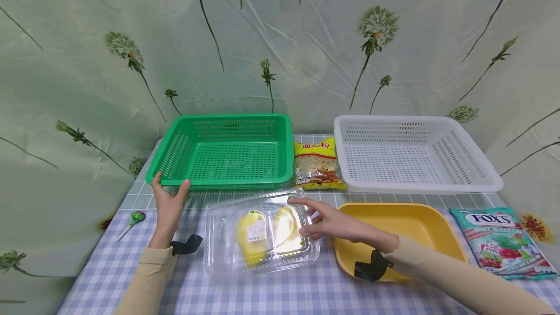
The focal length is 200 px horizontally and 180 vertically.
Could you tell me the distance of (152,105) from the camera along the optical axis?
2.114 ft

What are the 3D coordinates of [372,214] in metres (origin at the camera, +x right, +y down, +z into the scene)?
(0.203, 0.142, 0.462)

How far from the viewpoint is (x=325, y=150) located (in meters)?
0.598

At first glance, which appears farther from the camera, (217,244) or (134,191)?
(134,191)

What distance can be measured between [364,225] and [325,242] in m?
0.175

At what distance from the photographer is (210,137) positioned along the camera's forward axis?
2.388 feet

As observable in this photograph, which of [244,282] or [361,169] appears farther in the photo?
[361,169]

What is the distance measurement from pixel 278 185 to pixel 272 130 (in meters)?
0.265

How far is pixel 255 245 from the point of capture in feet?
1.323

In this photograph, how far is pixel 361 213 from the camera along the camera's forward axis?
462 millimetres

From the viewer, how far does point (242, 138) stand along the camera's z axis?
0.756 meters

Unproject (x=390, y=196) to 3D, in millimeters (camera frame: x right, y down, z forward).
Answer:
(287, 117, 547)

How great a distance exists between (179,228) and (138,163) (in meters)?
0.300

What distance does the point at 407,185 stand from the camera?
563mm

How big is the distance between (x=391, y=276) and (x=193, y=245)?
0.389 m

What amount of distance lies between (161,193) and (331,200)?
0.409 m

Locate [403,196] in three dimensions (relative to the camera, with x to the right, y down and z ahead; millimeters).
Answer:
(320, 115, 544)

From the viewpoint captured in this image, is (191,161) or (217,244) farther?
(191,161)

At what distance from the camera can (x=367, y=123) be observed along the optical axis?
24.27 inches

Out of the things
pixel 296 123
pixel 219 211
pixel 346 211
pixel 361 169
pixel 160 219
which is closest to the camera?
pixel 160 219

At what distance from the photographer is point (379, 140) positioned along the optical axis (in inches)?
25.07

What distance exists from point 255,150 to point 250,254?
349 mm

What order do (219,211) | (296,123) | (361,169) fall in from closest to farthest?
(219,211) → (361,169) → (296,123)
